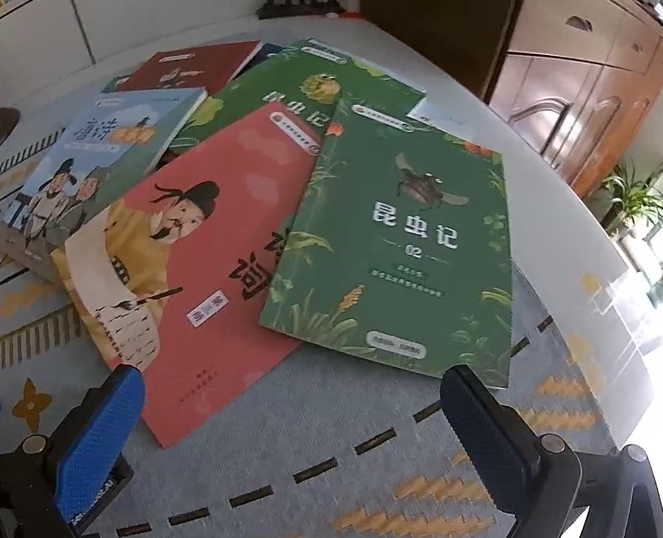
* **can see the dark red book:** Yep
